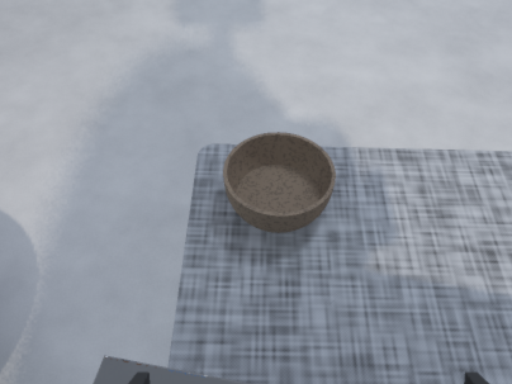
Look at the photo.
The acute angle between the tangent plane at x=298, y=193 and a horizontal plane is 0 degrees.
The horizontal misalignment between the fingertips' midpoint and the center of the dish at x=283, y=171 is 14.9 centimetres.
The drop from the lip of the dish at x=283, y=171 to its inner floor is 2.3 centimetres.
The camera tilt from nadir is 40 degrees.
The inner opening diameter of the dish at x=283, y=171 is 6.3 centimetres.
